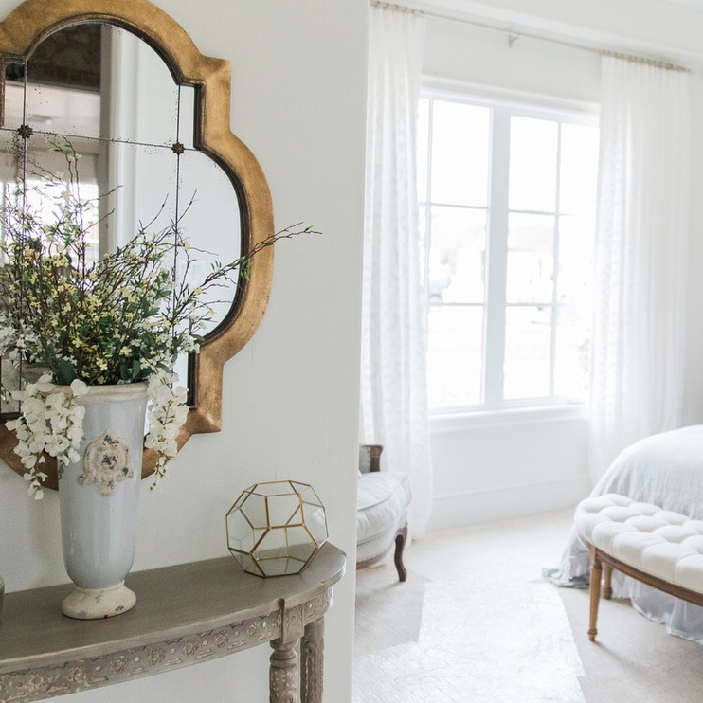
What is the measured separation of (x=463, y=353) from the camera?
4601mm

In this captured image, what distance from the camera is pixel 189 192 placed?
1673 mm

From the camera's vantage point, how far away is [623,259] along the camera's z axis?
15.6 feet

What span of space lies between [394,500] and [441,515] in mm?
1102

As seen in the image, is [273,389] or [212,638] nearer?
[212,638]

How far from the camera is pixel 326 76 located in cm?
183

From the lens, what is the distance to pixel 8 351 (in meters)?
1.51

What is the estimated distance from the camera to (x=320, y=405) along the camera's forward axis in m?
1.88

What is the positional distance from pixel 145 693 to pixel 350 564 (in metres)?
0.55

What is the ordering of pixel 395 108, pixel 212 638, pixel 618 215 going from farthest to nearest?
pixel 618 215
pixel 395 108
pixel 212 638

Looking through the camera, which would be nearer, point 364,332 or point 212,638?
point 212,638

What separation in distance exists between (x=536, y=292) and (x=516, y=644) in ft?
7.90

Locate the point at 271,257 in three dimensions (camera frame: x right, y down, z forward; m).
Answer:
(-0.18, -0.22, 1.78)

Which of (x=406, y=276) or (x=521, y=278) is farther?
(x=521, y=278)

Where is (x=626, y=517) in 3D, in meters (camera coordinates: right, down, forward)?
(1.11, 0.67, 3.13)

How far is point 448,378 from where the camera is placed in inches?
179

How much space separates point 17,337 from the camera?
1392mm

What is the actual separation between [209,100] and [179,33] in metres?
0.15

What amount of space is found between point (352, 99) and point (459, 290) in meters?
2.79

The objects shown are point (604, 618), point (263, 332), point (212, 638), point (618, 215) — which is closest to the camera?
point (212, 638)

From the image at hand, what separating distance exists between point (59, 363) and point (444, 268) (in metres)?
3.34

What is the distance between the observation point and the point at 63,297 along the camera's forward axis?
1388 mm

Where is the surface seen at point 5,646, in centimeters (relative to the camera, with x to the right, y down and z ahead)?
(-57, 49, 128)
